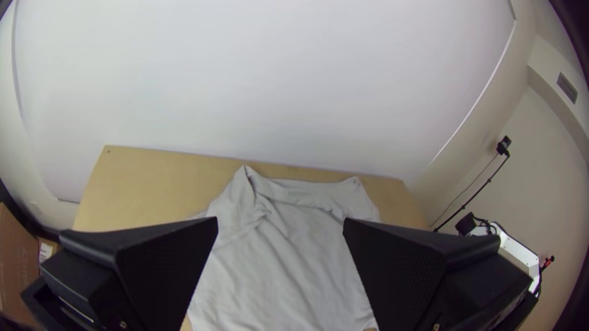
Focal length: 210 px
[request] How far is the spot at pixel (262, 125) from me, looking through this camera?
[reply] 576 mm
[request] i need the depth for the spot at pixel (436, 186)
[reply] 1275 mm
[request] closer to camera: the spot at pixel (295, 237) or the spot at pixel (419, 195)?
[reply] the spot at pixel (295, 237)
[request] Say the depth of the spot at pixel (328, 101).
[reply] 569 mm
[request] How far is the spot at pixel (369, 60) from me, looking through this camera?
[reply] 493 mm
[request] Give me the depth of the spot at pixel (213, 127).
[reply] 538 mm
[request] Length of the straight line joining the spot at pixel (295, 237) and the spot at pixel (328, 101)?
[reply] 379 mm
[request] I'd like to know the distance between the spot at pixel (213, 127) and the spot at pixel (369, 60).
[reply] 463 mm
